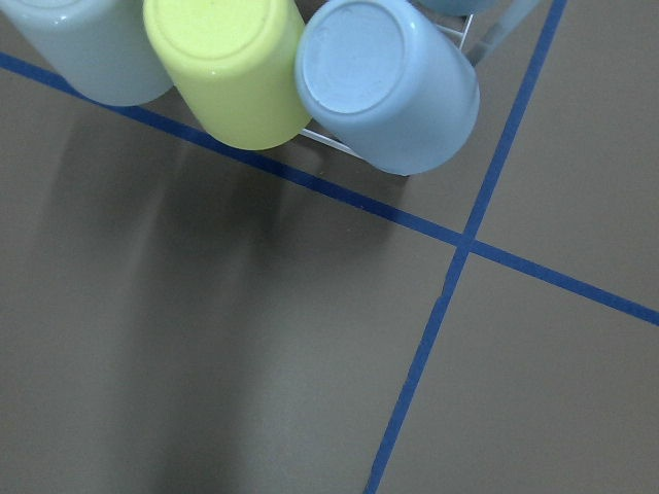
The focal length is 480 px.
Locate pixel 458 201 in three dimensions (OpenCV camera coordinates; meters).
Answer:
(0.094, -0.033, 0.351)

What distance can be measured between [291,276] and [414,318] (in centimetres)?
9.5

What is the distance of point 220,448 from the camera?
344mm

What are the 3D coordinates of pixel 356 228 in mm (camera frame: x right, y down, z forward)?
(19, -12, 346)

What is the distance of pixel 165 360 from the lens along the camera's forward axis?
0.340 meters

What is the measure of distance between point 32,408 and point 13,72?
9.27 inches

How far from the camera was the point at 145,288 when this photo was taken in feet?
1.108

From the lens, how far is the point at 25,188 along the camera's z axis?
1.086ft

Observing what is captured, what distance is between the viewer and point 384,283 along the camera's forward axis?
349mm

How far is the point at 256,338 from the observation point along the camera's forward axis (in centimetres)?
34.4

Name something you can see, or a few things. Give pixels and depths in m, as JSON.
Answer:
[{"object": "blue cup", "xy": [386, 82], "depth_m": 0.182}, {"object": "yellow cup", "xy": [232, 67], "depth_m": 0.182}]

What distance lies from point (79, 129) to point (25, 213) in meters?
0.070

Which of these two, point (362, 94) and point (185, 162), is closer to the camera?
point (362, 94)

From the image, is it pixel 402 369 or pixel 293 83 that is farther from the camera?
pixel 402 369

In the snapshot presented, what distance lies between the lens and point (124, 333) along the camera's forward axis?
0.337 metres

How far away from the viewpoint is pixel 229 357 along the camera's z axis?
343mm

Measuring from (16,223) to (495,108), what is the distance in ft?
1.154

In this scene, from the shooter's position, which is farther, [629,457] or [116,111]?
[629,457]
